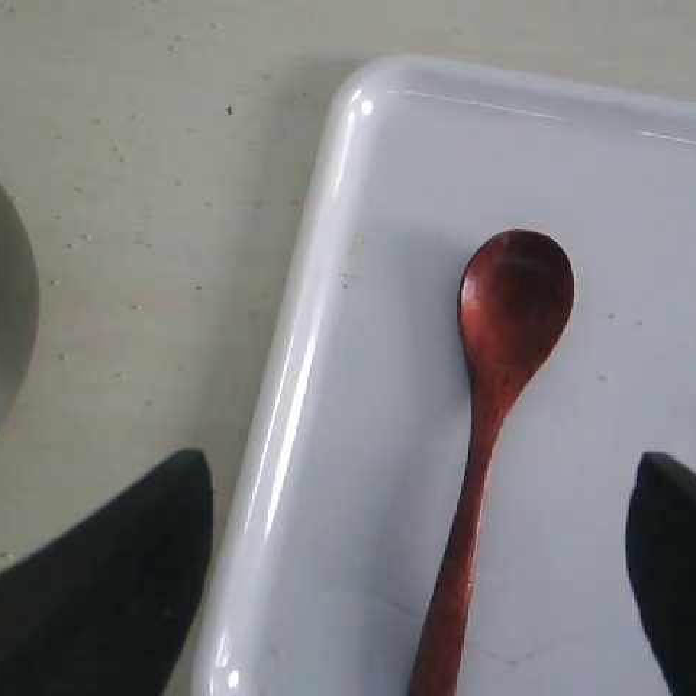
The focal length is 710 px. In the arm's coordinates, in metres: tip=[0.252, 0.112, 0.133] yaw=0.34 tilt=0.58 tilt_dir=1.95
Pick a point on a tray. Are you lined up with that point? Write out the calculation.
Tray: at (689, 210)
Where the gripper would land: (430, 495)
Gap right in the image ~ 0.105 m
Gap up in the image ~ 0.118 m
Image right, in the arm's axes = (cos(yaw), sin(yaw)) = (cos(0.34), sin(0.34)) = (0.943, 0.333)
Image up, in the arm's axes = (-sin(yaw), cos(yaw)) = (-0.333, 0.943)
Move = gap right * image right + gap up * image up = 0.105 * (0.943, 0.333) + 0.118 * (-0.333, 0.943) = (0.060, 0.146) m
New position = tip + move = (0.252, 0.112) + (0.060, 0.146) = (0.312, 0.258) m
Distance to move = sqrt(0.060**2 + 0.146**2) = 0.158 m
Lined up (within 0.02 m)? 0.158 >= 0.02, so no
